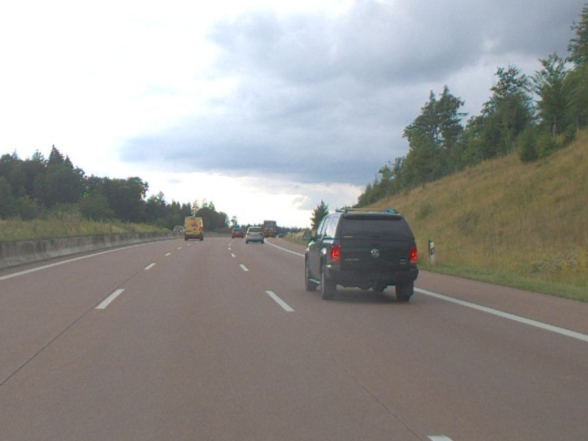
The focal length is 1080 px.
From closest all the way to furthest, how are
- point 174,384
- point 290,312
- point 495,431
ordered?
1. point 495,431
2. point 174,384
3. point 290,312

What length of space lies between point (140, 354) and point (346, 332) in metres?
4.11

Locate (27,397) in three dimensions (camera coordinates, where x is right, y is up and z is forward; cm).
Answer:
(-233, -147, 935)

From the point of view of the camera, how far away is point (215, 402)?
9.30 meters

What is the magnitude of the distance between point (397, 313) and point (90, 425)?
38.9 feet

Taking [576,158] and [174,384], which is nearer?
[174,384]

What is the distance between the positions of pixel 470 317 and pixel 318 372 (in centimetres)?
764

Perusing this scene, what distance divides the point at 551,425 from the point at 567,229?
37.2 meters

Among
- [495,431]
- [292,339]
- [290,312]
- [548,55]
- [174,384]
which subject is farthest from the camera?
[548,55]

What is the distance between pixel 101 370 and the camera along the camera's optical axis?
11148 mm

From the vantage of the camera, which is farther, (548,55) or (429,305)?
(548,55)

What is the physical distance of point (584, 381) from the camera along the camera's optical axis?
11.2 meters

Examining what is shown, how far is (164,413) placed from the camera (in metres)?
8.73

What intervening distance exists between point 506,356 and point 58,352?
5328mm

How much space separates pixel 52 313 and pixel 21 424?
1011cm

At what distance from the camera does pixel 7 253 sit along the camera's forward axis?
36512 mm

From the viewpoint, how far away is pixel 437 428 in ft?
27.4

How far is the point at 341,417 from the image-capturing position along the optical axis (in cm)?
869

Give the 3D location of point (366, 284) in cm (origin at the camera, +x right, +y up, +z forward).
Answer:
(138, -118, 2110)

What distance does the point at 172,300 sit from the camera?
2155cm

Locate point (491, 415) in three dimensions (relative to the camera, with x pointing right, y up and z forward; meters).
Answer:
(1.59, -1.51, 8.97)

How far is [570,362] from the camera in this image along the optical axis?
12675 mm
